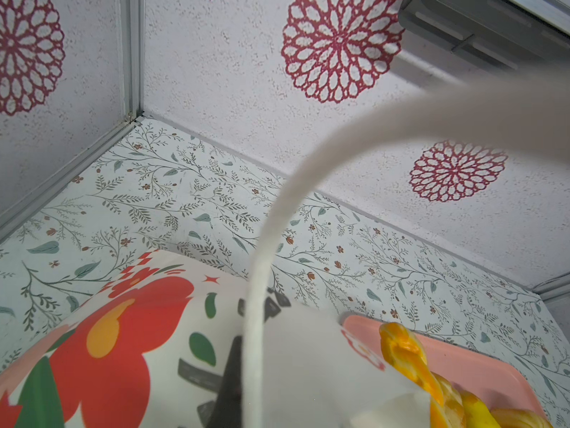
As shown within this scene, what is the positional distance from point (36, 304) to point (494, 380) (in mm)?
724

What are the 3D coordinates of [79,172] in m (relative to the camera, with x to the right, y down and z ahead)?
(-0.360, -0.068, 0.371)

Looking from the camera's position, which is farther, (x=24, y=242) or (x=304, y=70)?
(x=304, y=70)

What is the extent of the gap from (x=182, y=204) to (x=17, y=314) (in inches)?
9.91

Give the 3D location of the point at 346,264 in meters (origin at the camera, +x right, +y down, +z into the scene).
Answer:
(0.119, 0.096, 0.509)

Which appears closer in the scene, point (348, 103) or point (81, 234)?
point (81, 234)

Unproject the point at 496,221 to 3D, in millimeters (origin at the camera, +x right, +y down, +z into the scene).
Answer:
(507, 17, 675)

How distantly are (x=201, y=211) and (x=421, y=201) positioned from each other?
54.4 centimetres

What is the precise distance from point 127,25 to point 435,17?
0.513m

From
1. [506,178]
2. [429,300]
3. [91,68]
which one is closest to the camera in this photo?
[91,68]

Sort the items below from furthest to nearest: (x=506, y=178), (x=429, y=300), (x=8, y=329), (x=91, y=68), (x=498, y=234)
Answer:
(x=498, y=234), (x=506, y=178), (x=429, y=300), (x=91, y=68), (x=8, y=329)

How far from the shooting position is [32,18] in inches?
10.52

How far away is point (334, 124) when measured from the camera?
55.1 centimetres

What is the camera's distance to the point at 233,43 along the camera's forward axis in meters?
0.460

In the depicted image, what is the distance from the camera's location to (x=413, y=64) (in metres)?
0.471

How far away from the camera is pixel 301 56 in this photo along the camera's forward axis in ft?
1.544

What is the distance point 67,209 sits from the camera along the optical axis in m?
0.319

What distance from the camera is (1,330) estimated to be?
217mm

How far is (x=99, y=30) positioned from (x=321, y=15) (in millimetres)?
395

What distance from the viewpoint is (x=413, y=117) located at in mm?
83

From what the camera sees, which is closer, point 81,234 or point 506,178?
point 81,234

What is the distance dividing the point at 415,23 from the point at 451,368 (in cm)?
51.2

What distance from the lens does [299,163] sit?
2.034 ft
